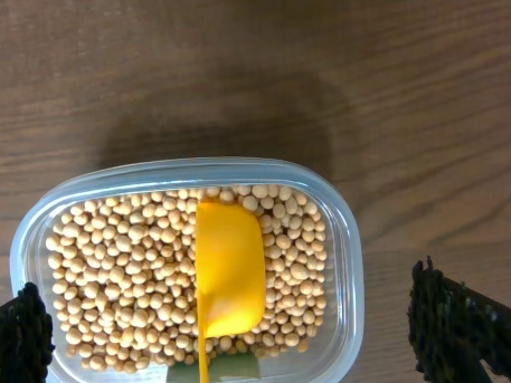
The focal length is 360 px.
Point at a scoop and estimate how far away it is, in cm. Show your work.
Location: (229, 276)
Opposite edges: (196, 291), (265, 291)
Size in pixels = 265 − 196 = 69 px
Real size ≈ 3.3 cm
Distance = focal length × real size / size in pixels = 360 × 3.3 / 69 = 17.2 cm
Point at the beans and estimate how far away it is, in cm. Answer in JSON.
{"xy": [121, 275], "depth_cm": 17.9}
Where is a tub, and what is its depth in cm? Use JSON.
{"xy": [346, 261], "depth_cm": 16.7}
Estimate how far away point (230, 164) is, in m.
0.162
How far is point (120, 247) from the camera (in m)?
0.177
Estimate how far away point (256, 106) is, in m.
0.225
